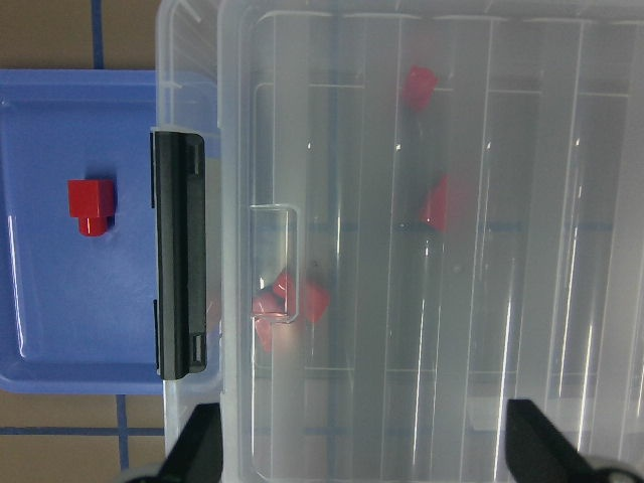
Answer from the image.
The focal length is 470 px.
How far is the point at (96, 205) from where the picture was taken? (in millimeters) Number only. 460
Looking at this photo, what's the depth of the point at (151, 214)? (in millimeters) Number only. 464
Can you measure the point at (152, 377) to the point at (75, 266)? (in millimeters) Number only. 145
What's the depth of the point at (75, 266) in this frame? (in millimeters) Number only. 499
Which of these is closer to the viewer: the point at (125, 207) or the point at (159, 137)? point at (159, 137)
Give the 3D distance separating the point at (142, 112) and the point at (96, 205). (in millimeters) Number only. 106
